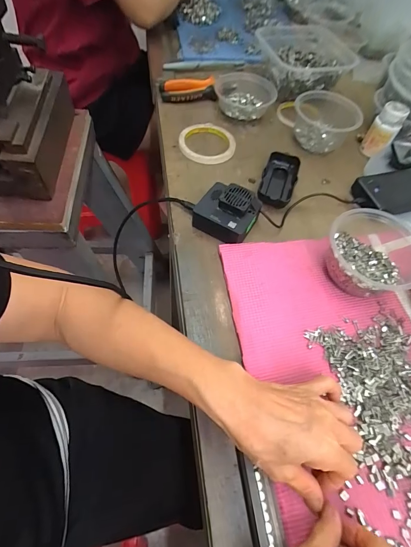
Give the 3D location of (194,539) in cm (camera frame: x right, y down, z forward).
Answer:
(-2.7, 68.0, 79.0)

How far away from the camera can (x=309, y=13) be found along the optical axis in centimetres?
80.7

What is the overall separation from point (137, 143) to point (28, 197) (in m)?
0.468

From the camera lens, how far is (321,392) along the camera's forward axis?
29.2 centimetres

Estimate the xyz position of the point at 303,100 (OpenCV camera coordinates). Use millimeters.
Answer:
(172, -304, 542)

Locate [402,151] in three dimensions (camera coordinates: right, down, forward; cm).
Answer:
(35.6, -22.1, 55.9)

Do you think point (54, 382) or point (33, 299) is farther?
point (54, 382)

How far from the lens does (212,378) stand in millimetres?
262

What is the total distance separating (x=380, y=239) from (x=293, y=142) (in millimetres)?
250

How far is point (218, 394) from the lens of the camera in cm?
25.2

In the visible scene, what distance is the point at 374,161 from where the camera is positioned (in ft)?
1.789

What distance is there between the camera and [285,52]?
0.630 metres

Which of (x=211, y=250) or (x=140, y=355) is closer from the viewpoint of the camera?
(x=140, y=355)

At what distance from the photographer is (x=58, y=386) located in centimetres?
48.7

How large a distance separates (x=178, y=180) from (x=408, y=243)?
13.96 inches

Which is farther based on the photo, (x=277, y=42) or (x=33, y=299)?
(x=277, y=42)

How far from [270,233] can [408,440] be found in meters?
0.284

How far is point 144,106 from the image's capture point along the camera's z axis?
2.495 ft

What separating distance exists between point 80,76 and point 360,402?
870mm

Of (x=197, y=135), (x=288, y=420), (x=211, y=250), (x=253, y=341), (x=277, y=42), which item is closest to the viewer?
(x=288, y=420)

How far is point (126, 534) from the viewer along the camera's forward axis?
0.456 metres

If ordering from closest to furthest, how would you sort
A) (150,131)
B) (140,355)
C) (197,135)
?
(140,355)
(197,135)
(150,131)

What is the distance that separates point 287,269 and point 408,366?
17.5cm
